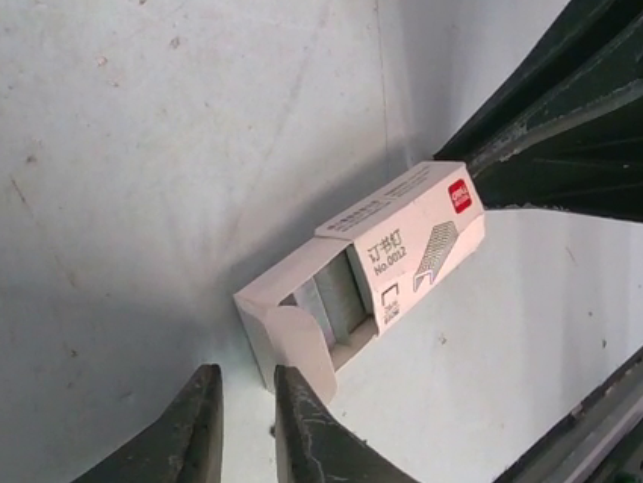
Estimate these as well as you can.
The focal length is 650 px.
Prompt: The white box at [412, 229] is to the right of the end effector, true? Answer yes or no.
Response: yes

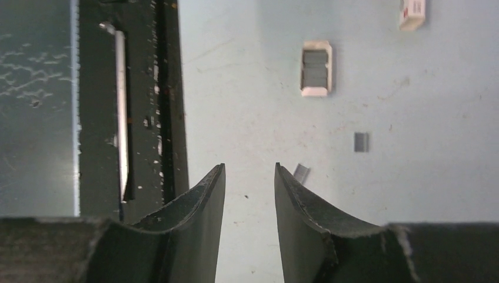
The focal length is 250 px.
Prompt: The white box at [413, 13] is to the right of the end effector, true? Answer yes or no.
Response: yes

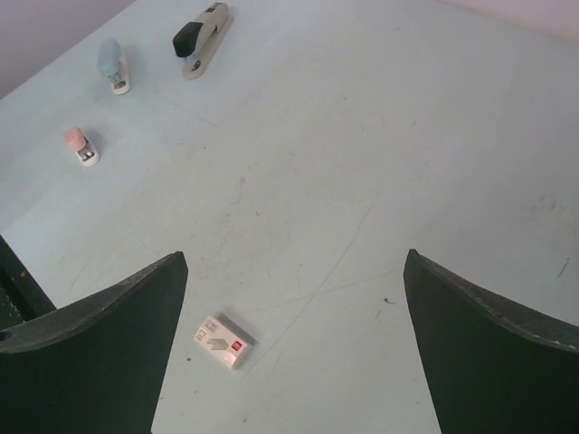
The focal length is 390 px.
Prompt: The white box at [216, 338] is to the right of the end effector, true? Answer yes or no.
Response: no

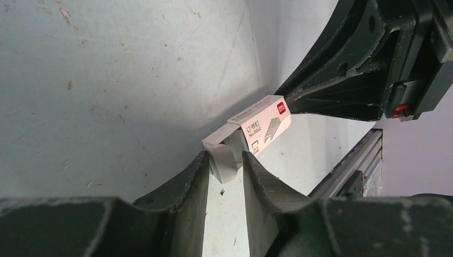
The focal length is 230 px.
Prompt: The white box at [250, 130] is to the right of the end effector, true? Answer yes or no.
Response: yes

